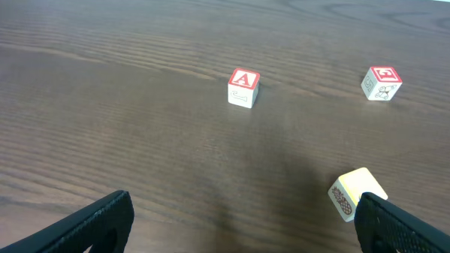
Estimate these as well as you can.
**Please find the distance between the block @ column 356, row 182 and the gripper's fingertips. Say it as you would aloud.**
one hundred forty-two millimetres

